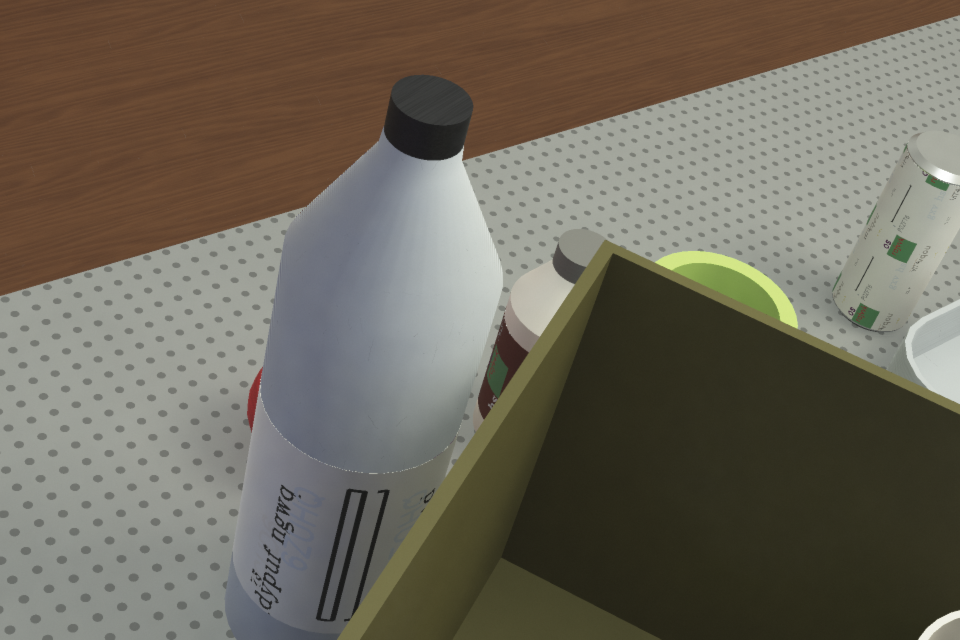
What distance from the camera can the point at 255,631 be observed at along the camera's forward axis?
70.1cm

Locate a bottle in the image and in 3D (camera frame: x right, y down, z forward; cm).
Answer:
(363, 371), at (-4.4, 2.0, 56.9)

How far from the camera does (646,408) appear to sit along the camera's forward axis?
26.92 inches

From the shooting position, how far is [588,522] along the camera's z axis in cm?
74.3

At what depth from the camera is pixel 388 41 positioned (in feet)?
7.984

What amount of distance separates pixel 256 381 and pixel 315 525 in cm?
16.3

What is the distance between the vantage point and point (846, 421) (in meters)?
0.640

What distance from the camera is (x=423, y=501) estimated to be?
2.112 feet

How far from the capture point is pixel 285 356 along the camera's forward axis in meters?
0.589

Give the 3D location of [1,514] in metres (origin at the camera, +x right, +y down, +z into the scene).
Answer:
(-0.238, 0.097, 0.743)

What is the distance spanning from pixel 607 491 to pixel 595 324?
100mm

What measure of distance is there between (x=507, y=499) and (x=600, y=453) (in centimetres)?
5.4

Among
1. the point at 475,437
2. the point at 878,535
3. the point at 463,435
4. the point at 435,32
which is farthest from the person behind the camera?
the point at 435,32

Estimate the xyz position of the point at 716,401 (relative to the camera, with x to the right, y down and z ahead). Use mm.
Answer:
(105, 36, 664)

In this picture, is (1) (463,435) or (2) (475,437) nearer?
(2) (475,437)

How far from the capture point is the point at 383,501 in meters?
0.624

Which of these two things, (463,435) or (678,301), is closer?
(678,301)

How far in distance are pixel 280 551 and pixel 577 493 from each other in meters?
0.158
